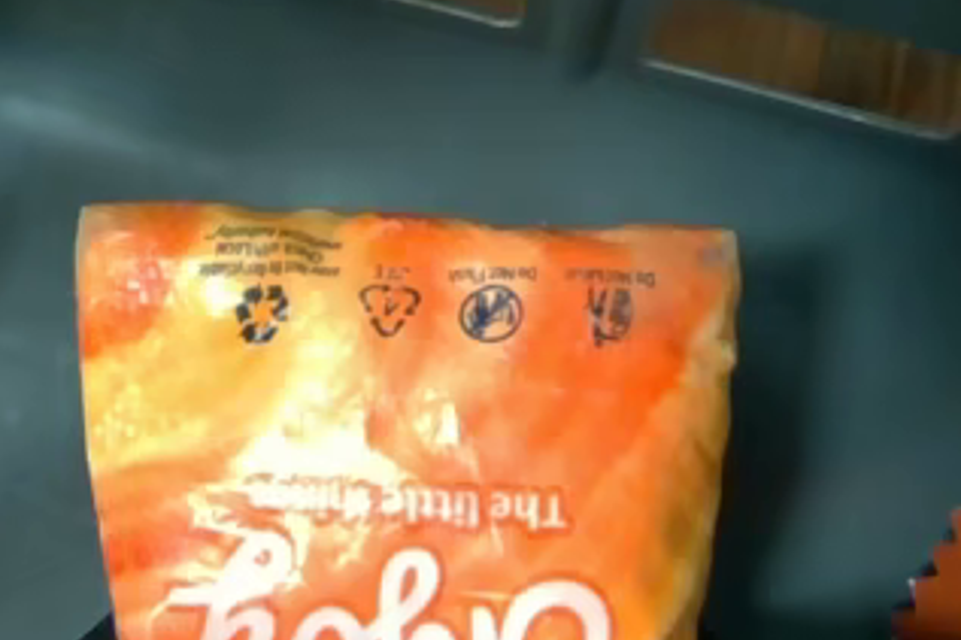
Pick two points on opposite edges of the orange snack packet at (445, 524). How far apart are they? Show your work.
True span: about 4.4 cm
Endpoints: (98, 524), (713, 524)
Span in pixels = 713 - 98 = 615 px
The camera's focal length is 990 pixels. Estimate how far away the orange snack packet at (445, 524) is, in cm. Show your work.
Distance from the camera = focal length * true span / span in pixels = 990 * 4.4 / 615 = 7.1 cm
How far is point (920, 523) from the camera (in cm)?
9.3
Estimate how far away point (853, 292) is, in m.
0.093
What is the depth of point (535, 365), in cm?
6.8
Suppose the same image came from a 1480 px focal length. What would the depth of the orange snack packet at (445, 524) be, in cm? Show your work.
Distance from the camera = focal length * true span / span in pixels = 1480 * 4.4 / 615 = 10.6 cm
